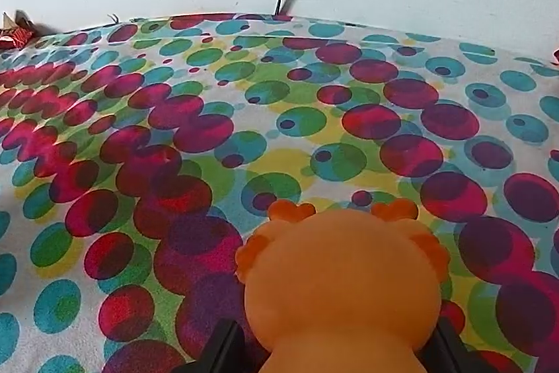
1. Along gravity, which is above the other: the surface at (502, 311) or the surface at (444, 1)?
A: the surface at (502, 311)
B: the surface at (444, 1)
B
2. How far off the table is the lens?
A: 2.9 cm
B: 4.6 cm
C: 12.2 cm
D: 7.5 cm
C
